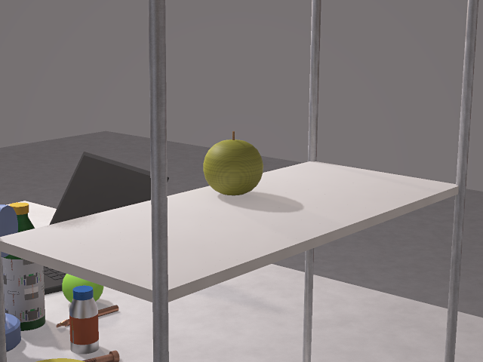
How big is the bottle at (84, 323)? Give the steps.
Real size: about 10.3 cm
Opposite edges: (84, 286), (84, 354)
Size in pixels = 354 - 286 = 68 px
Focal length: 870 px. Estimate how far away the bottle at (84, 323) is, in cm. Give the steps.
Distance from the camera = focal length * real size / size in pixels = 870 * 10.3 / 68 = 131.8 cm
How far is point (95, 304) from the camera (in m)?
1.32
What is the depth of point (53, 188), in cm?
546.0
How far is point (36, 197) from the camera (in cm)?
522.3
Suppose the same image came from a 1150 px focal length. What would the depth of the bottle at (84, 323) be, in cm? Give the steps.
Distance from the camera = focal length * real size / size in pixels = 1150 * 10.3 / 68 = 174.2 cm
